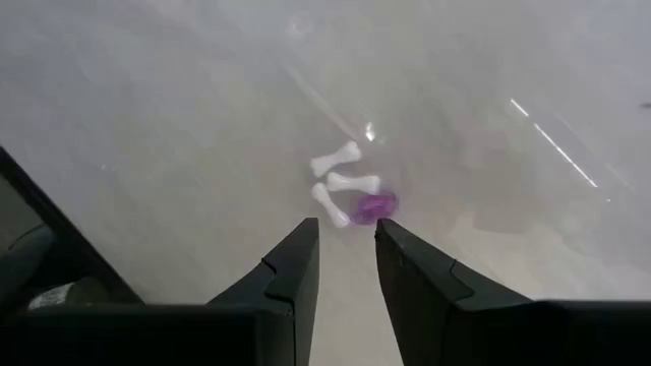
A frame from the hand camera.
**Question:** Along the gripper's forward direction, how far do the fingertips have left to the bone at column 349, row 154? Round it.
**Answer:** about 0.06 m

